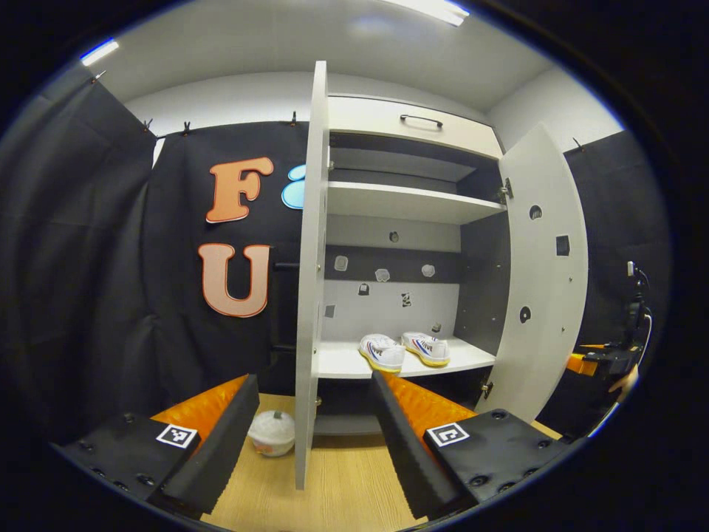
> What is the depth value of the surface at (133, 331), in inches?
about 22.5 in
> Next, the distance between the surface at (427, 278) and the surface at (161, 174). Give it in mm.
about 1247 mm
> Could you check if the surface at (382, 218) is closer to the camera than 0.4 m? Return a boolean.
false
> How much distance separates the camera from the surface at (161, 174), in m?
about 0.728 m
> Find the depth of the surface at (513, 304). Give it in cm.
about 52.8 cm
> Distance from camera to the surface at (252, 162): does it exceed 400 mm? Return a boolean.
true
